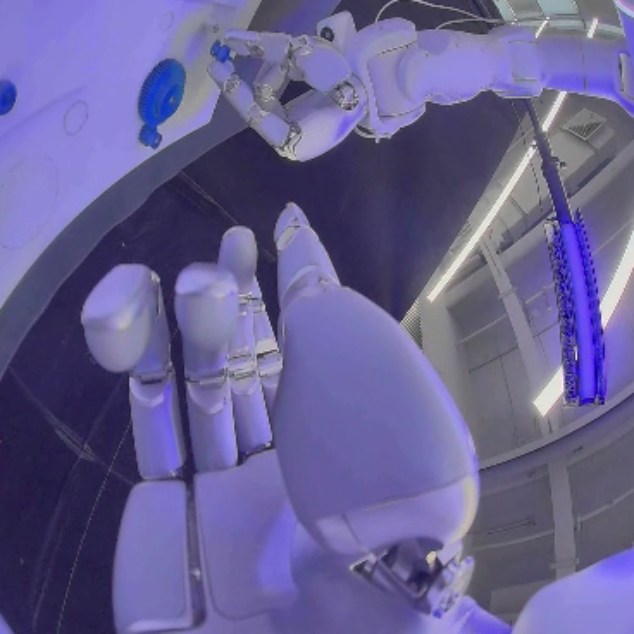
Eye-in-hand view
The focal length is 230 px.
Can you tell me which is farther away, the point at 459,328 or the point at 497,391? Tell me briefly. Probably the point at 459,328.
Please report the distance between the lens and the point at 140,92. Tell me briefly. Estimated at 0.14 m.
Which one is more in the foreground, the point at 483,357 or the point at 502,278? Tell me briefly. It's the point at 502,278.
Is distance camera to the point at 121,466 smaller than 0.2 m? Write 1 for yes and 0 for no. 0
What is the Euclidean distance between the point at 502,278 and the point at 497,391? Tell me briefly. It comes to 0.97 m.
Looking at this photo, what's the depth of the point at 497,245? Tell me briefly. Depth: 2.38 m.
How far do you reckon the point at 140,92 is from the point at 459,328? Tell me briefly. About 3.24 m apart.
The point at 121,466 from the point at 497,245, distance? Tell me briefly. Close to 3.58 m.
